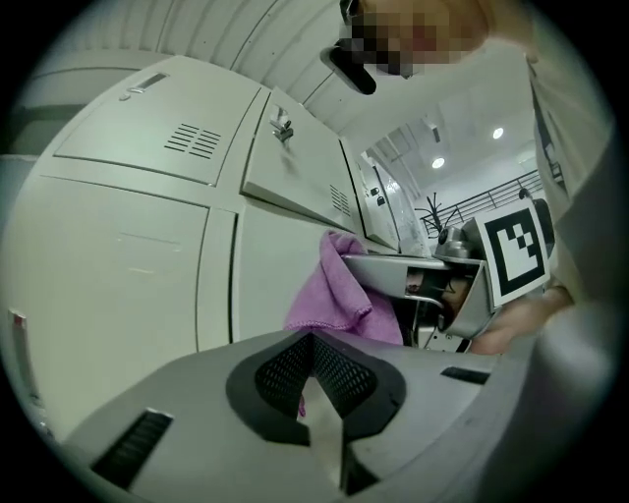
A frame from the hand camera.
Tell me the distance from the viewpoint to the spot at (x=375, y=272). (Unit: metres) Just the number.
0.125
If I'm looking through this camera, how far away is the cloth near (x=334, y=290) in metres? Just the number.
0.135
is the spot at (x=360, y=323) closer than 0.07 metres to the camera
Reply YES or NO.
NO
Is the spot at (x=337, y=354) or is the spot at (x=339, y=175) the farther one from the camera?
spot at (x=339, y=175)
So how far is the spot at (x=375, y=272) from the spot at (x=336, y=251) in metres? Just the number.
0.046
